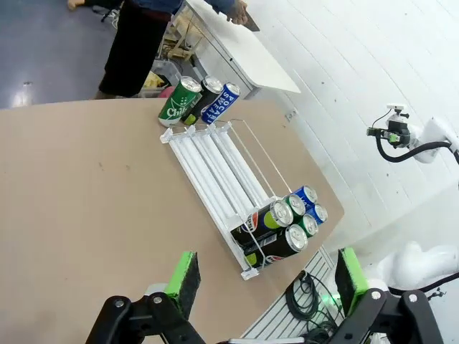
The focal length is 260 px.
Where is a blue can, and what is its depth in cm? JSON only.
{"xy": [232, 91], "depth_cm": 66.1}
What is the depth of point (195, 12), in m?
1.283
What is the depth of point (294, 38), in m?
1.948
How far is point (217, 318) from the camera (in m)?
0.445
